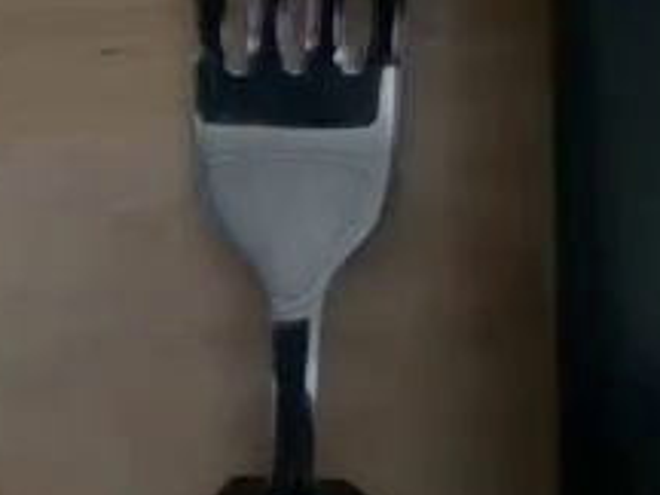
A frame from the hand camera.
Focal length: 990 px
**Less than 10 inches between the lens and the surface at (x=346, y=22)?**
yes

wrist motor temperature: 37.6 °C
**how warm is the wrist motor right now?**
37.6 °c

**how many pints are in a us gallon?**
there are 8 pints in a us gallon.

**I'd like the distance from the camera to the fork seen at (x=291, y=142).**
The camera is 4.1 inches from the fork seen at (x=291, y=142).

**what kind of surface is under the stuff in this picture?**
a light brown, wood-look surface

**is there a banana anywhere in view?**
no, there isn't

**What's the range from the camera to the surface at (x=432, y=233)?**
4.3 inches.

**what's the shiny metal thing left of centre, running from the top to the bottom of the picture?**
a fork

